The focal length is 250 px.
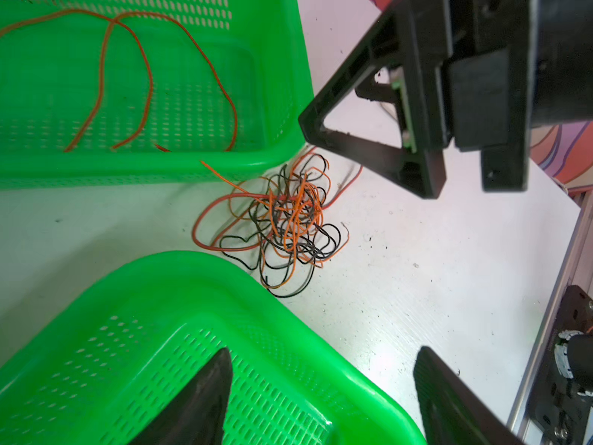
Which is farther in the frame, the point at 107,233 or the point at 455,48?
the point at 107,233

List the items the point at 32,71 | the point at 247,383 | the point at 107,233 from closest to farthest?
the point at 247,383 < the point at 107,233 < the point at 32,71

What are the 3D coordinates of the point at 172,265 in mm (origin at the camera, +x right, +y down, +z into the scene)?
(-79, 26, 174)

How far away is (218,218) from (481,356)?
347 mm

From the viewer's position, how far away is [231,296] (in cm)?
18.2

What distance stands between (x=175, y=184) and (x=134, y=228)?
5.7cm

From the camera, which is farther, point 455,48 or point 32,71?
point 32,71

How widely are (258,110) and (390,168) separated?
26.5 centimetres

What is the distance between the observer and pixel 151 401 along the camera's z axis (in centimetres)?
22.8

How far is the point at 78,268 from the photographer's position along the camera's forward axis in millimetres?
254

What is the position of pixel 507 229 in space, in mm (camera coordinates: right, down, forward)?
(319, 10, 347)

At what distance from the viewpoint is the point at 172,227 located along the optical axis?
0.906ft

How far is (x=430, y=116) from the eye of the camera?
81mm

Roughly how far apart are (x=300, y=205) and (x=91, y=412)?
23.1 centimetres

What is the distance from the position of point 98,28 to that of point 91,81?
0.070 meters

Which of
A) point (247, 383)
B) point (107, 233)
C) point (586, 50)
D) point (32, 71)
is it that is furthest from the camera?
point (32, 71)

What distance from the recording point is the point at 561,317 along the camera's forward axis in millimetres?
310

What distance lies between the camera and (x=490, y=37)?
6.4cm

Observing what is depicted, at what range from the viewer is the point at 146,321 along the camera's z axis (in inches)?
8.17

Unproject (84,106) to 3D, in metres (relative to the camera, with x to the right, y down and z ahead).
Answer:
(-0.223, -0.116, 0.295)

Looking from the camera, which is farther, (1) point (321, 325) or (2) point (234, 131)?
(2) point (234, 131)

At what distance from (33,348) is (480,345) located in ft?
1.310

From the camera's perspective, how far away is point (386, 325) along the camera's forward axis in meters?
0.279
